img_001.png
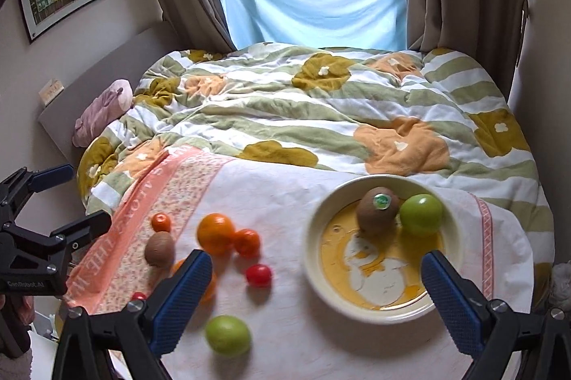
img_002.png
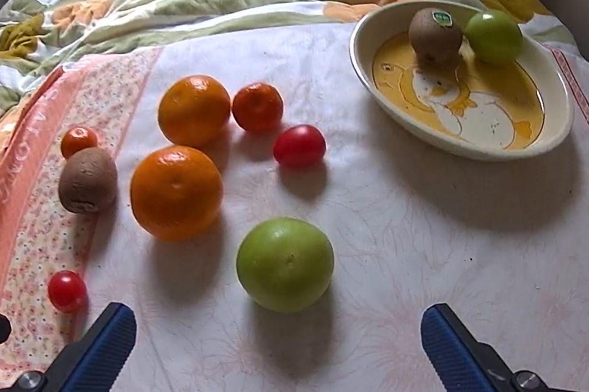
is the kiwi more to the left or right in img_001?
Right.
